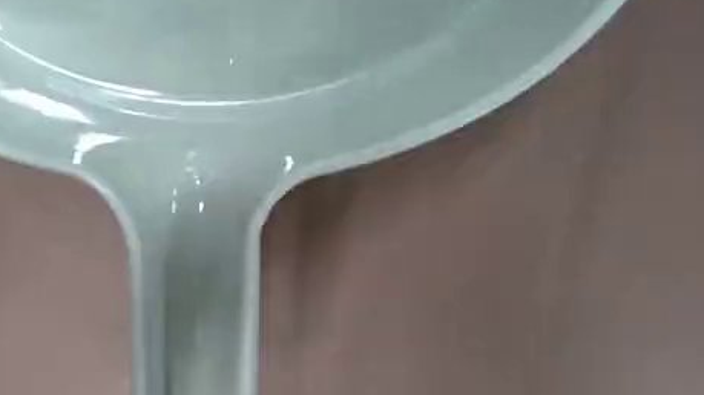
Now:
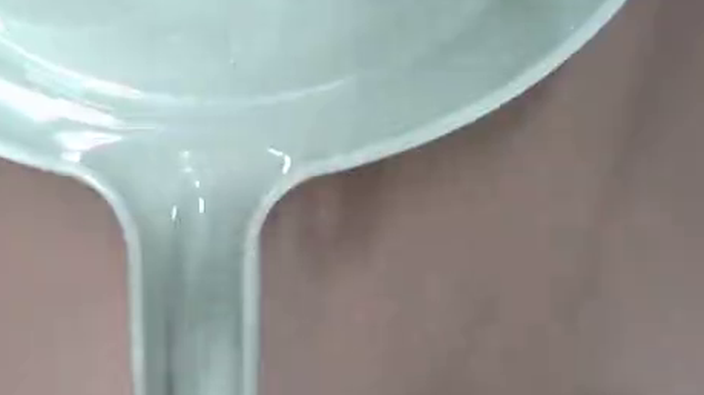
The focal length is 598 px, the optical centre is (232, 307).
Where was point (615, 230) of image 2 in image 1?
[585, 269]
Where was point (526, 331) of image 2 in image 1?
[494, 385]
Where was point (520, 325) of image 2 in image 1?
[487, 378]
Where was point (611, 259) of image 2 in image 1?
[582, 301]
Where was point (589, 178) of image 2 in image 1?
[551, 213]
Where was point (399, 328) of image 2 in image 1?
[351, 389]
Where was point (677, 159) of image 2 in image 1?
[647, 188]
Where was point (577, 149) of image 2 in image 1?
[535, 181]
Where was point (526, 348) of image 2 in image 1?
out of view
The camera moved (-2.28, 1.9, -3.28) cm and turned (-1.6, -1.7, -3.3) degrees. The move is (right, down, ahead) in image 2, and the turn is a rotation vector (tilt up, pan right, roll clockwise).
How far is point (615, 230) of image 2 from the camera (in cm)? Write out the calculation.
Match in image 1: (585, 269)
Lens distortion: small
Corrected for the turn = (585, 269) rotated by (1.6, 1.7, 3.3) degrees = (612, 273)
Parallax in y = 273 - 230 = 43 px
Pixels from centre = 273 - 307 = -34 px
Depth = (focal length × move down - pixels from centre × move ahead) / parallax = (598 × 1.9 - (-34) × (-3.28)) / 43 = (1136.2 - 111.52) / 43 = 1024.68 / 43 = 23.8 cm
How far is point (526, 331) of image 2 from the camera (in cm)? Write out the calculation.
Match in image 1: (494, 385)
Lens distortion: small
Corrected for the turn = (494, 385) rotated by (1.6, 1.7, 3.3) degrees = (510, 385)
Parallax in y = 385 - 331 = 54 px
Pixels from centre = 385 - 307 = 78 px
Depth = (focal length × move down - pixels from centre × move ahead) / parallax = (598 × 1.9 - 78 × (-3.28)) / 54 = (1136.2 - (-255.84)) / 54 = 1392.04 / 54 = 25.8 cm
